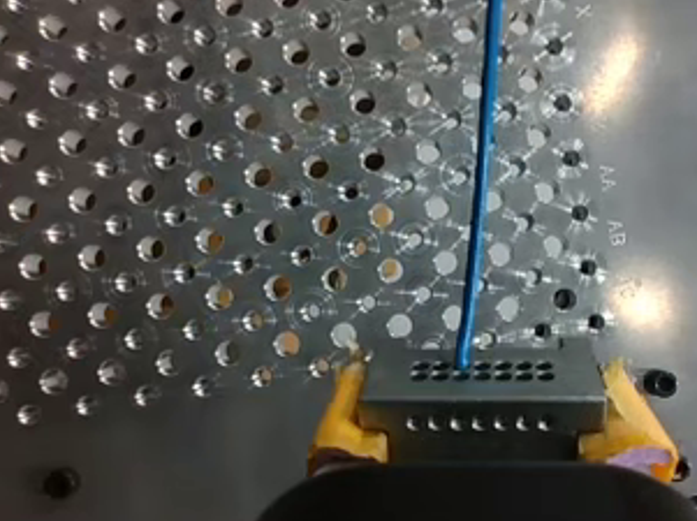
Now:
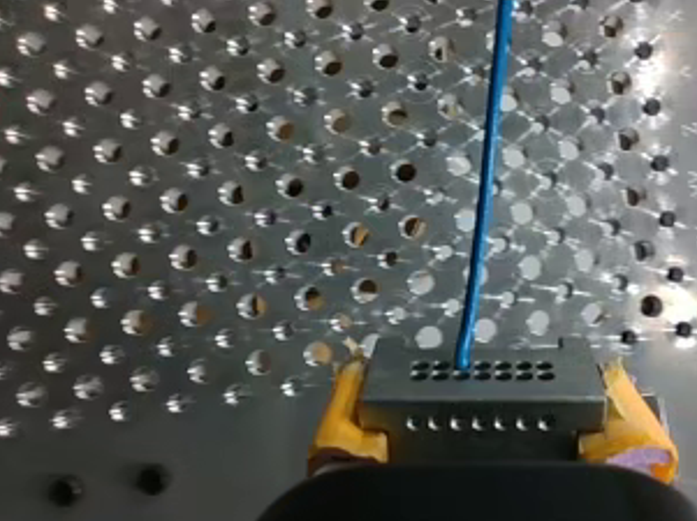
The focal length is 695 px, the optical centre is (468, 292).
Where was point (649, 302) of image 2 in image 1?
[564, 295]
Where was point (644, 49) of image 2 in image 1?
[554, 45]
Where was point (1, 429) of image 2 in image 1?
out of view
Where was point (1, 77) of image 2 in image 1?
out of view
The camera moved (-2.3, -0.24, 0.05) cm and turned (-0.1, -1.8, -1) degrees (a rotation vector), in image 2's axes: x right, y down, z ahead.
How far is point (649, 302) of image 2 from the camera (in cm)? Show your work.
In image 1: (564, 295)
Lens distortion: small
With the camera's turn undone = (564, 295) rotated by (0.1, 1.8, 1) degrees = (586, 296)
Disparity in x = 586 − 649 = -63 px
Pixels from centre = 586 − 468 = 118 px
Depth = (focal length × move right − pixels from centre × move ahead) / disparity = (695 × (-2.3) − 118 × 0.05) / (-63) = (-1598.5 − 5.9) / (-63) = -1604.4 / (-63) = 25.5 cm
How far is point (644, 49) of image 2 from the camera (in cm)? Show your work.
In image 1: (554, 45)
Lens distortion: small
With the camera's turn undone = (554, 45) rotated by (0.1, 1.8, 1) degrees = (581, 44)
Disparity in x = 581 − 644 = -63 px
Pixels from centre = 581 − 468 = 113 px
Depth = (focal length × move right − pixels from centre × move ahead) / disparity = (695 × (-2.3) − 113 × 0.05) / (-63) = (-1598.5 − 5.65) / (-63) = -1604.15 / (-63) = 25.5 cm
